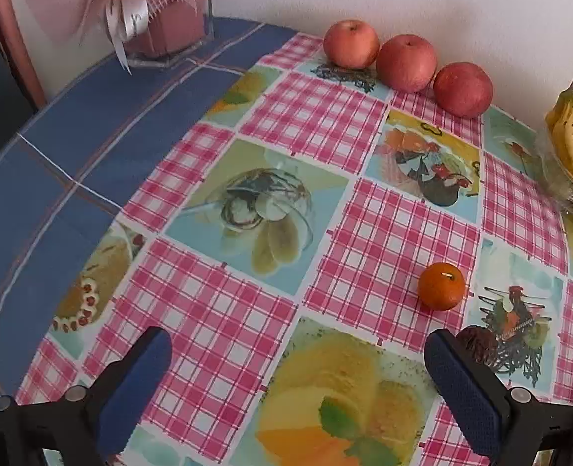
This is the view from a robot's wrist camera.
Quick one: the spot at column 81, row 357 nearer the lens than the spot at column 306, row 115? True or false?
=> True
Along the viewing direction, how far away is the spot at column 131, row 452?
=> Approximately 14.8 cm
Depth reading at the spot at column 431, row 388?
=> Approximately 17.8 cm
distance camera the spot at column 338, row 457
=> Approximately 15.6 cm
